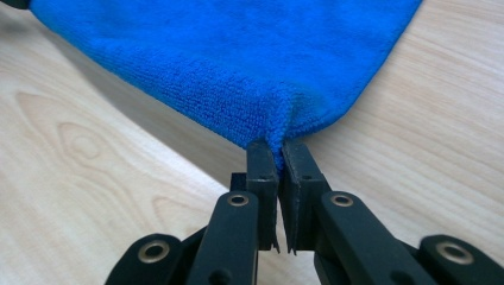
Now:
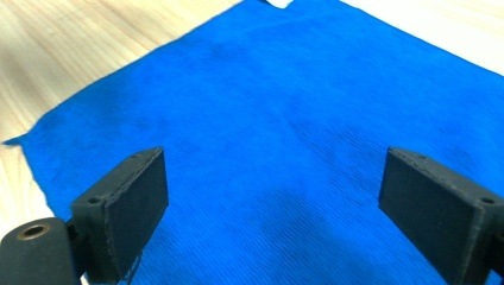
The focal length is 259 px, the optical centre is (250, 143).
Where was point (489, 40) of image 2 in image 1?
out of view
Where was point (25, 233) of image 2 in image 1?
on the gripper
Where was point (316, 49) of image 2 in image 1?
out of view
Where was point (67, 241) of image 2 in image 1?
on the gripper
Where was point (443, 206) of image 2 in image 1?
on the gripper
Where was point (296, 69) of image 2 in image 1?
out of view
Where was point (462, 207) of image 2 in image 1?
on the gripper
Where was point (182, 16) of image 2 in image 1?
out of view
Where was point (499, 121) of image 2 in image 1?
out of view
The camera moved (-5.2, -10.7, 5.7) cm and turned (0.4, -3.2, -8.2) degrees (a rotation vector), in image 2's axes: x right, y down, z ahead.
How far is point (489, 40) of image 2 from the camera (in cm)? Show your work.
Same point in image 1: out of view, so can't triangulate
Estimated depth: about 21.8 cm
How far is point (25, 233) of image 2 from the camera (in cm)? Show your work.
Same point in image 1: it moves with the camera, so can't triangulate
Estimated depth: about 5.8 cm
